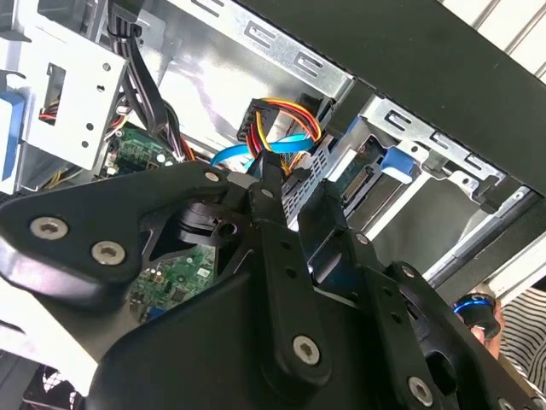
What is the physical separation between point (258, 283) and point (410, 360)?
1.47 inches

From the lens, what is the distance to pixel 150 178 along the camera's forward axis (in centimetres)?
9.4

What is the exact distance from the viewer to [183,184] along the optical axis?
10.0cm

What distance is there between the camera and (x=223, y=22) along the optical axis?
0.127 meters

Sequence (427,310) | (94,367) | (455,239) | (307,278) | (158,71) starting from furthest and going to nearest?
1. (158,71)
2. (455,239)
3. (427,310)
4. (307,278)
5. (94,367)

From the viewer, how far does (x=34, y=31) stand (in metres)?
0.137

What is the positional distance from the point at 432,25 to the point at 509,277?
0.429m

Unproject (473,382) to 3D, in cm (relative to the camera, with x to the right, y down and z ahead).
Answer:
(4.9, 4.4, 8.2)

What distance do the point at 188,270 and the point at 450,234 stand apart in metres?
0.295

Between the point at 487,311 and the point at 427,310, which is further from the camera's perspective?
the point at 487,311

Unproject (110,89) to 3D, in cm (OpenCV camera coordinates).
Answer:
(-7.1, -5.0, 14.8)

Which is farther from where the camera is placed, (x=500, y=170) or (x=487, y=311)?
(x=487, y=311)

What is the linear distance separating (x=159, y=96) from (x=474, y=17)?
26.8 centimetres

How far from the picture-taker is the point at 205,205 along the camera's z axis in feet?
0.343

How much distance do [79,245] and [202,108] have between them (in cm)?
27.1

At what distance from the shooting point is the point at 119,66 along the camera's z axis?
0.143 m

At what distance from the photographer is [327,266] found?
0.395 ft

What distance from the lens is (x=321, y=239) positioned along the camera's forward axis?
5.01 inches

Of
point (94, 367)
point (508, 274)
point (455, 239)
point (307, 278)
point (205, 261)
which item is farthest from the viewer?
point (508, 274)

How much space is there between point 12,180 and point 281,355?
18.2 centimetres

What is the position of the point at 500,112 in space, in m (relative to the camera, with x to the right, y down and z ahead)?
(0.096, -0.038, 0.141)

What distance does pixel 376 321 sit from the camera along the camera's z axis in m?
0.081

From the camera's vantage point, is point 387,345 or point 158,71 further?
point 158,71
